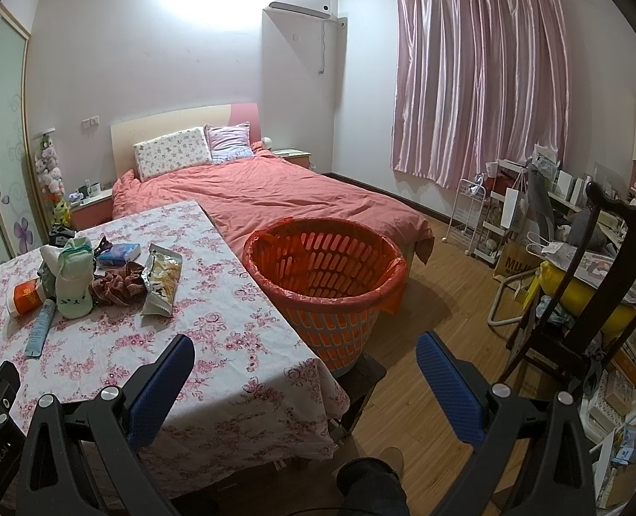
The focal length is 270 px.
camera range to the spot at pixel (144, 120) ... 1.78 m
range to the spot at pixel (302, 228) ... 0.57 m
depth at the spot at pixel (460, 166) ... 2.11 m
the spot at pixel (117, 264) distance to camera ... 0.37 m
the spot at pixel (293, 405) depth from viewpoint ... 0.26 m
farthest of the spot at pixel (117, 131) and the spot at pixel (229, 129) ... the spot at pixel (229, 129)
distance the spot at pixel (229, 129) to the spot at pixel (144, 120) ... 0.85 m
